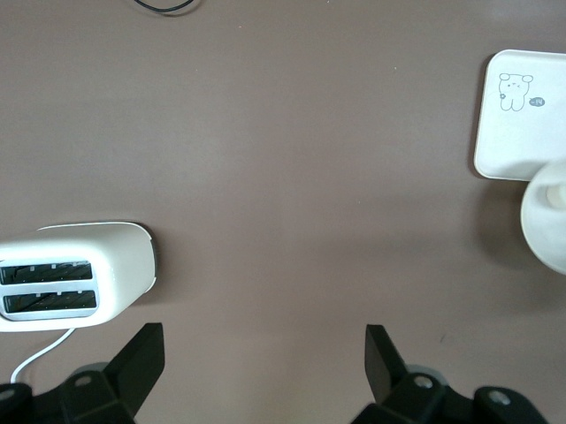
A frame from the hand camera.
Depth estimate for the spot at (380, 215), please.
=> About 62.8 centimetres
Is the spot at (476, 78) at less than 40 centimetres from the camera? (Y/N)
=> N
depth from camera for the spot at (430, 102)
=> About 60.5 centimetres
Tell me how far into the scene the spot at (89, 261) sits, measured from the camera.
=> About 46.3 centimetres
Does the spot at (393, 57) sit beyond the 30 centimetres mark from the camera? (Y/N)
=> Y
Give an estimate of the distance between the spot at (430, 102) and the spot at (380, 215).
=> About 21.7 centimetres
